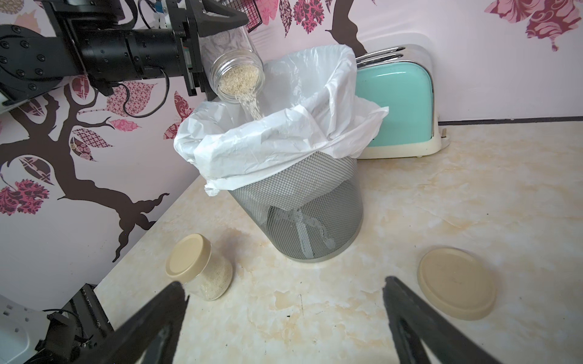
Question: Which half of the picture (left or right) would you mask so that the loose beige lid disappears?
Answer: right

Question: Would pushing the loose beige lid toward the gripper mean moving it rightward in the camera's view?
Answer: no

